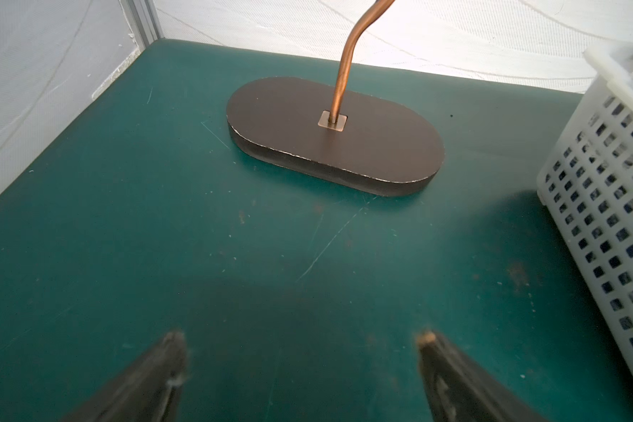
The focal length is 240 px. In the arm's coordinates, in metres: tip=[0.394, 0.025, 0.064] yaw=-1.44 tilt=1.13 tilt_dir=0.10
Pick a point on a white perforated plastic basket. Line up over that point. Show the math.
White perforated plastic basket: at (585, 157)
Going straight down, the gripper lands at: (299, 364)
Offset right in the image ≈ 0.205 m
Offset up in the image ≈ 0.115 m
Image right, in the arm's axes = (cos(yaw), sin(yaw)) = (cos(-1.44), sin(-1.44)) = (0.130, -0.991)
Image up, in the arm's axes = (-sin(yaw), cos(yaw)) = (0.991, 0.130)
Move = offset right × image right + offset up × image up = 0.205 × (0.130, -0.991) + 0.115 × (0.991, 0.130) = (0.141, -0.188) m
New position = tip + move = (0.394, 0.025) + (0.141, -0.188) = (0.535, -0.163) m
Length of the move = √(0.141² + (-0.188)²) = 0.235 m
Lined up to begin with (within 0.02 m)? 0.235 ≥ 0.02, so no
